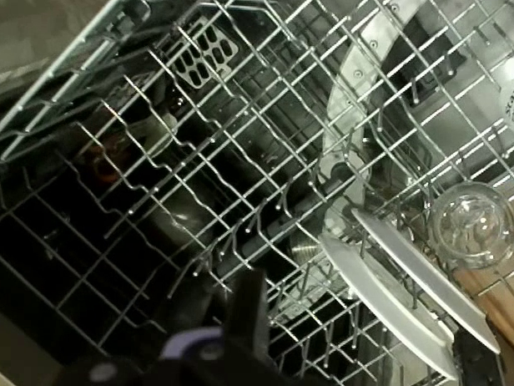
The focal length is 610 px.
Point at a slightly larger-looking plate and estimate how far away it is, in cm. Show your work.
Position in the image: (375, 286)
Endpoints: (323, 234), (457, 369)
Apparent size = √((457 - 323)² + (369 - 234)²) = 190 px
Actual size ≈ 18.4 cm
Depth = focal length × actual size / apparent size = 610 × 18.4 / 190 = 59.1 cm
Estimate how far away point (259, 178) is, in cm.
70.4
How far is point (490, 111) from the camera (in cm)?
60.9
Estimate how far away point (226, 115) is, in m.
0.688
